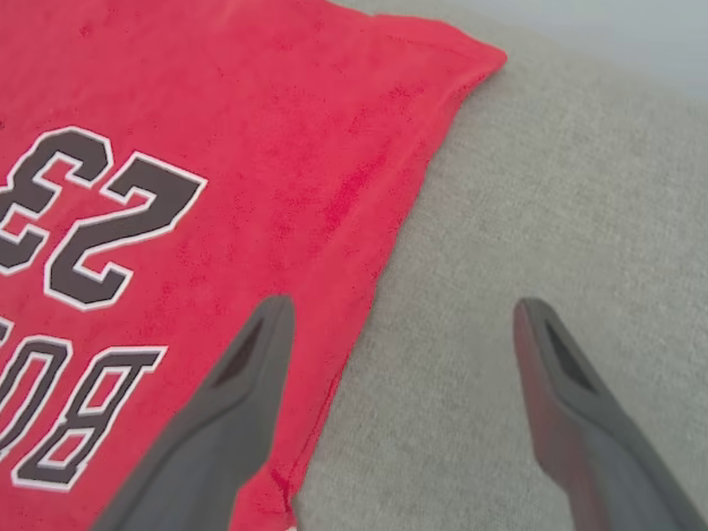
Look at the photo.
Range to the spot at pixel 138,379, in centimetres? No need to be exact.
Around 25 centimetres.
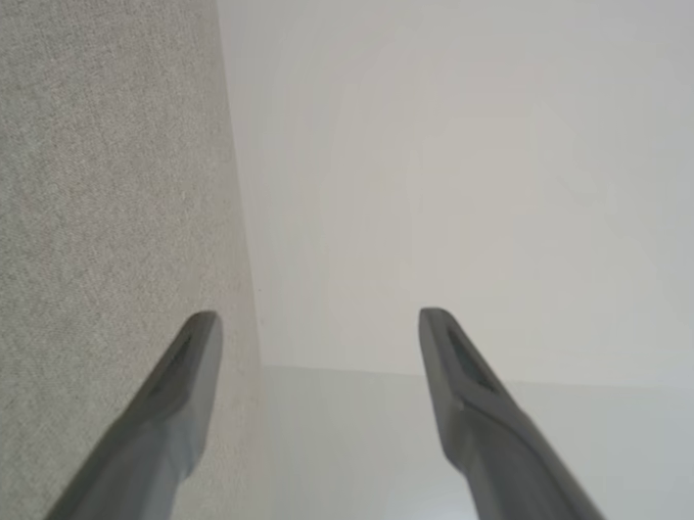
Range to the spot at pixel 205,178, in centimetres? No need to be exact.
Around 32 centimetres.
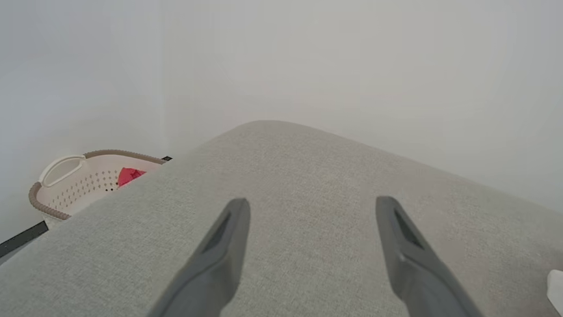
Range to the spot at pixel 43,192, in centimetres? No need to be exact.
Around 72 centimetres.
